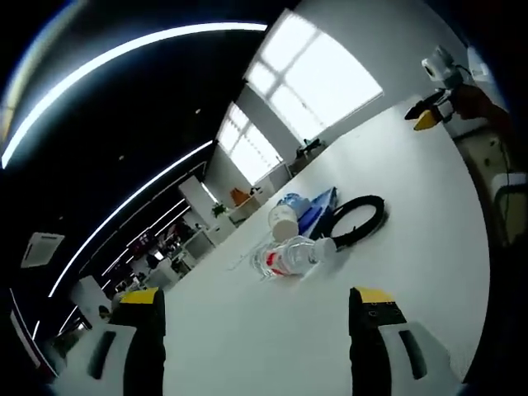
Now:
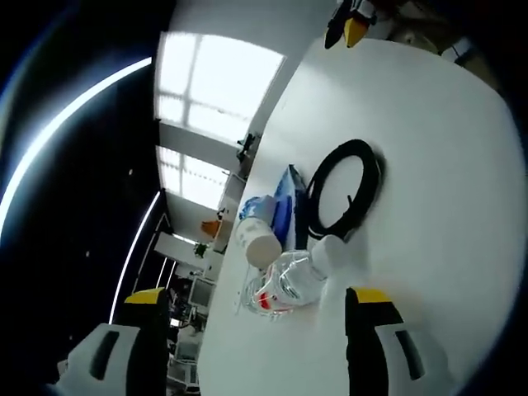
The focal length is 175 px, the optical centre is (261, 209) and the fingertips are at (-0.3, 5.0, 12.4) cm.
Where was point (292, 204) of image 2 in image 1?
[320, 213]
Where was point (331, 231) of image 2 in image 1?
[333, 238]
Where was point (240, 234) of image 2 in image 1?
[275, 212]
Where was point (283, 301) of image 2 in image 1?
[283, 263]
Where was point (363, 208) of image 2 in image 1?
[358, 236]
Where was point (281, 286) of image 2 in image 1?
[288, 253]
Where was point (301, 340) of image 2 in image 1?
[277, 297]
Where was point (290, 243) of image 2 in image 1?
[306, 235]
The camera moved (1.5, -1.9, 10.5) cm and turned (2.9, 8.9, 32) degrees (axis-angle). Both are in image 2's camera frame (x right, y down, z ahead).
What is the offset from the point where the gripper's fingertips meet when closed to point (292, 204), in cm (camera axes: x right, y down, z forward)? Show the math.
In image 1: (320, 213)
Lens distortion: small
Corrected for the turn = (320, 213) rotated by (-2.9, -8.9, -32) degrees = (288, 198)
Shift in y = 198 − 204 = -6 px, too small to triangulate
Depth by eye ≈ 30.0 cm
Right of the camera = (x − centre x) × depth ÷ focal length = (292 − 261) × 30.0 ÷ 175 = 5.3 cm
Down from the camera = (y − centre y) × depth ÷ focal length = (204 − 209) × 30.0 ÷ 175 = -0.9 cm
From the fingertips = (right, down, depth) − fingertips = (5.3, -0.9, 30.0) − (-0.3, 5.0, 12.4) = (5.6, -5.9, 17.6) cm
Between the fingers? no
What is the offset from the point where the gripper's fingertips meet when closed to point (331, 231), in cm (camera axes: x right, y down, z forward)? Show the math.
In image 1: (333, 238)
Lens distortion: too large to triangulate
Depth by eye ≈ 17.8 cm
Right of the camera ≈ 7.5 cm
Down from the camera ≈ 2.4 cm
From the fingertips = (right, down, depth) − fingertips = (7.5, 2.4, 17.8) − (-0.3, 5.0, 12.4) = (7.8, -2.6, 5.4) cm
Between the fingers? no
